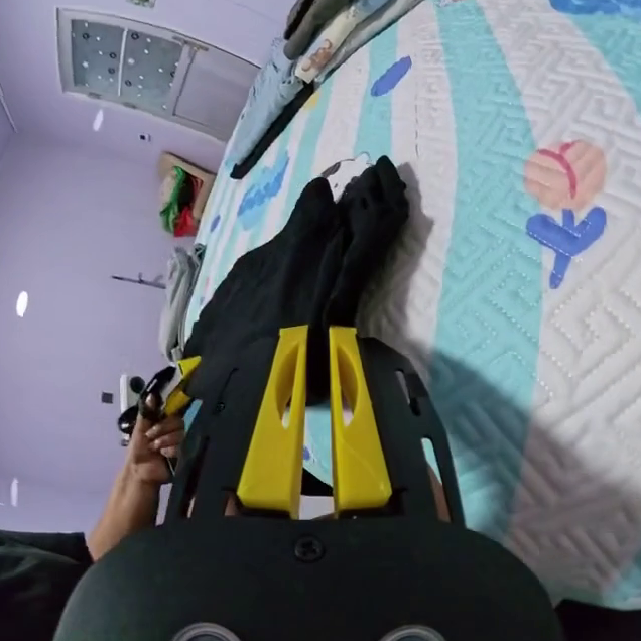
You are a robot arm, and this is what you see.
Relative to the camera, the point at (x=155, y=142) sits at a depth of 1.9 m.
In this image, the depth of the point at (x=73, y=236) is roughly 1.9 m.
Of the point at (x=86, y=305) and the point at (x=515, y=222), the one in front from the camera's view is the point at (x=515, y=222).
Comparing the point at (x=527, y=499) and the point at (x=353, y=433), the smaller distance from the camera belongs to the point at (x=353, y=433).
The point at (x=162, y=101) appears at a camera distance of 1.5 m.
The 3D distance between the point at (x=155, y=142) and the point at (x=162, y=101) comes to 0.5 m.
